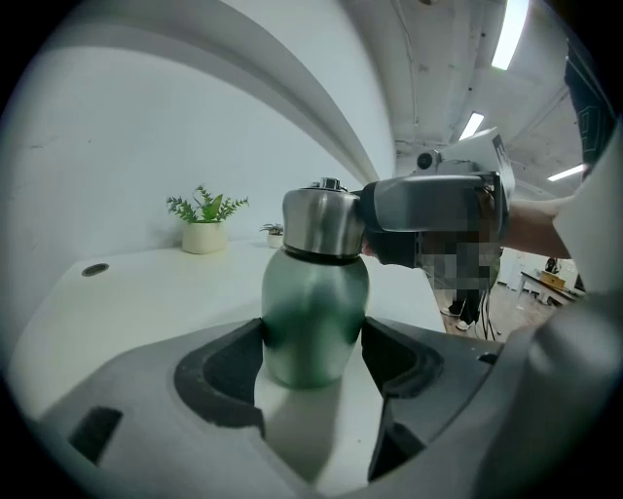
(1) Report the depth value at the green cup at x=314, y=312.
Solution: 65 millimetres
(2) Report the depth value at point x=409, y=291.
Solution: 266 millimetres
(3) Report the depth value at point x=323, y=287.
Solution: 65 millimetres
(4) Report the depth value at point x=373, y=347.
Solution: 69 millimetres
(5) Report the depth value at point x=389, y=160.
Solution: 2304 millimetres
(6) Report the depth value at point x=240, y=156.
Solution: 452 millimetres
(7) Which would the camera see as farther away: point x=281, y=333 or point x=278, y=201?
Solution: Point x=278, y=201
